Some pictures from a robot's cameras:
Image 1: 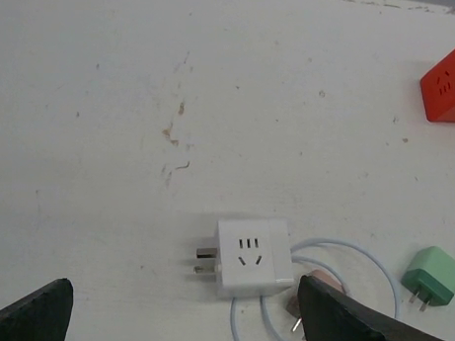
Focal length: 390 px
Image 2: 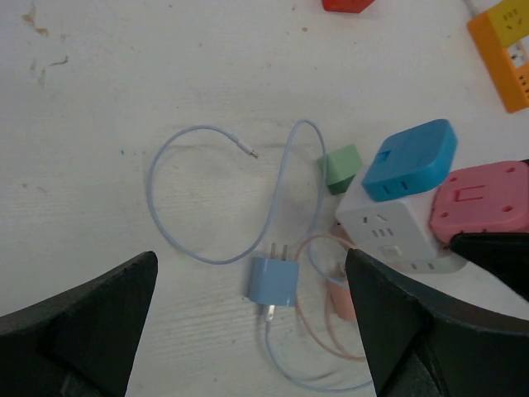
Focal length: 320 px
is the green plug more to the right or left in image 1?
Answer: Right
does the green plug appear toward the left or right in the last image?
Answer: Right
